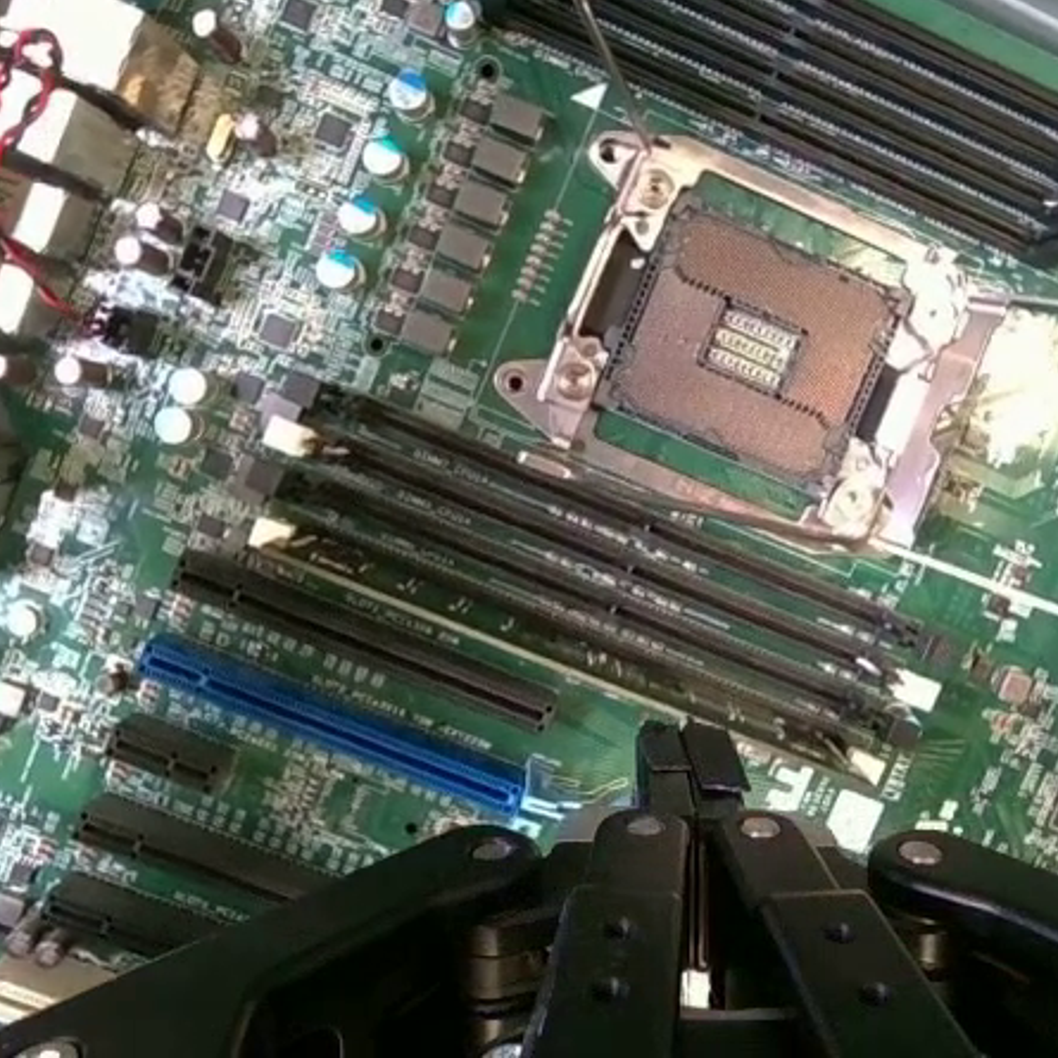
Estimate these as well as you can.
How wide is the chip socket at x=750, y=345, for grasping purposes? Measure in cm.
Around 5.9 cm, I'd say.
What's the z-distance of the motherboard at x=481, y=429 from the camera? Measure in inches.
That's 8.5 in.
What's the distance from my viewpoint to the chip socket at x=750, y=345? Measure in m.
0.216 m.
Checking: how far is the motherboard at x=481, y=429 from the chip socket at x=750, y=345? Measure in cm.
Approximately 6.5 cm.
